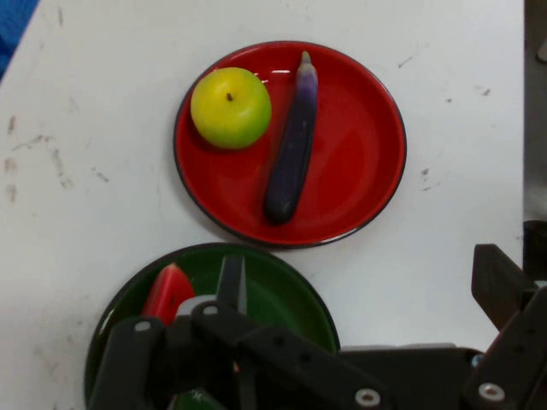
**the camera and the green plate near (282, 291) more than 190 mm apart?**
Yep

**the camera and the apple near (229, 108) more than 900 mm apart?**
Nope

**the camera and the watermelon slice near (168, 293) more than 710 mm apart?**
Nope

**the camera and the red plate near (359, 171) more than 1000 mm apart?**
Nope

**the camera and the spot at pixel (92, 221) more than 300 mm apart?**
Yep

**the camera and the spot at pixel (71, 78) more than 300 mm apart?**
Yep

